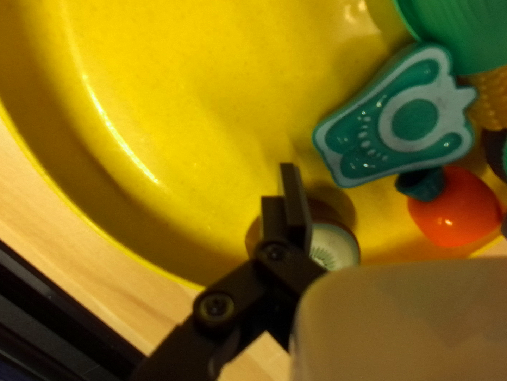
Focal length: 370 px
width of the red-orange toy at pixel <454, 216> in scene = 3 cm
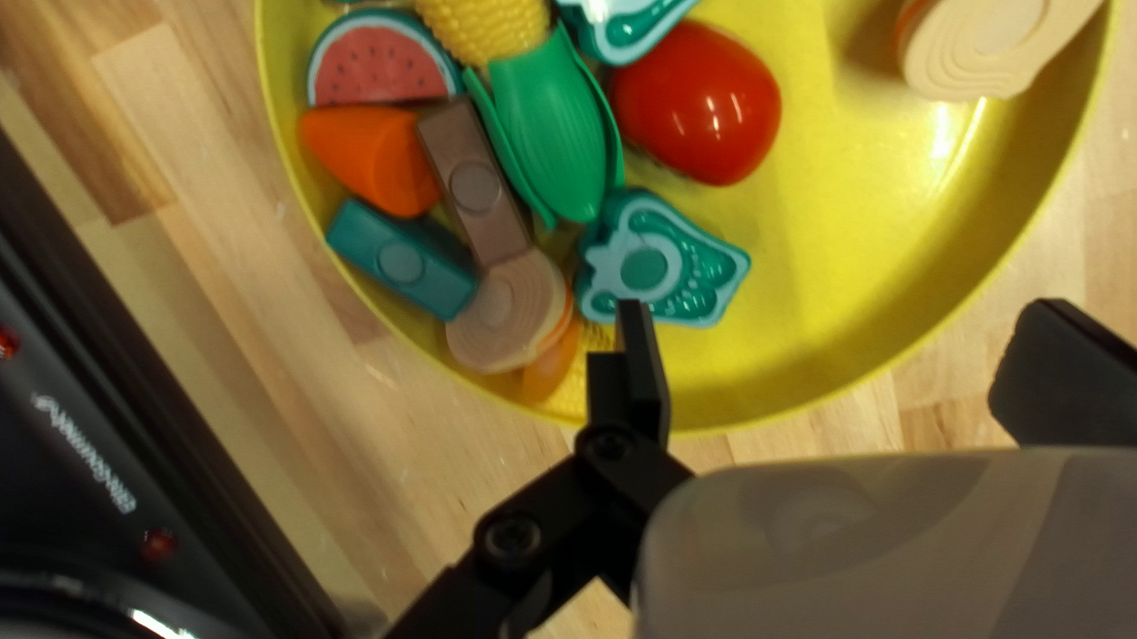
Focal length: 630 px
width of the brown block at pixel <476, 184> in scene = 2 cm
